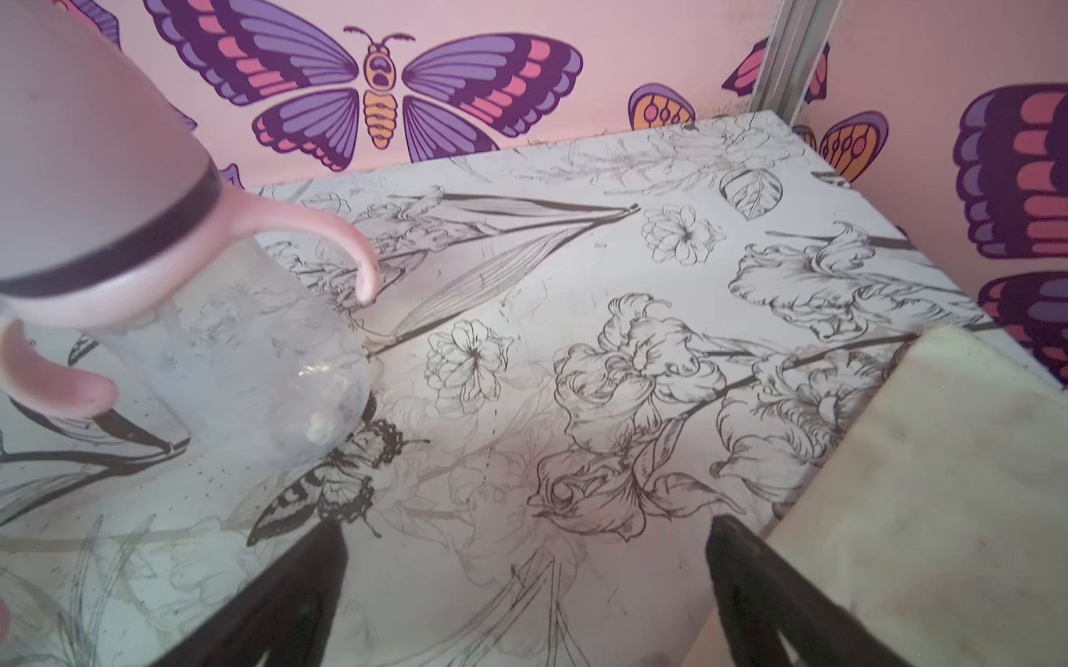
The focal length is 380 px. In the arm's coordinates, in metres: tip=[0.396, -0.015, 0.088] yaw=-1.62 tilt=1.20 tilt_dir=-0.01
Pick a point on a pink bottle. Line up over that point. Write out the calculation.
Pink bottle: at (173, 290)
Where the gripper would land: (548, 599)
Gap right in the picture ≈ -0.106 m
Gap up in the picture ≈ 0.058 m
Picture right, in the arm's axes = (cos(yaw), sin(yaw)) = (cos(-1.62), sin(-1.62)) = (-0.049, -0.999)
Picture up, in the arm's axes = (-sin(yaw), cos(yaw)) = (0.999, -0.049)
Move = gap right × picture right + gap up × picture up = -0.106 × (-0.049, -0.999) + 0.058 × (0.999, -0.049) = (0.063, 0.103) m
New position = tip + move = (0.396, -0.015) + (0.063, 0.103) = (0.459, 0.088) m
Length of the move = √(0.063² + 0.103²) = 0.121 m
Lined up already (within 0.02 m)? 0.121 ≥ 0.02, so no
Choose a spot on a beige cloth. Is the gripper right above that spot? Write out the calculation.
Beige cloth: at (935, 490)
Where the gripper would land: (548, 599)
Gap right in the picture ≈ 0.161 m
Gap up in the picture ≈ 0.031 m
Picture right, in the arm's axes = (cos(yaw), sin(yaw)) = (cos(-1.62), sin(-1.62)) = (-0.049, -0.999)
Picture up, in the arm's axes = (-sin(yaw), cos(yaw)) = (0.999, -0.049)
Move = gap right × picture right + gap up × picture up = 0.161 × (-0.049, -0.999) + 0.031 × (0.999, -0.049) = (0.023, -0.162) m
New position = tip + move = (0.396, -0.015) + (0.023, -0.162) = (0.419, -0.177) m
Length of the move = √(0.023² + (-0.162)²) = 0.164 m
Lined up (within 0.02 m)? 0.164 ≥ 0.02, so no
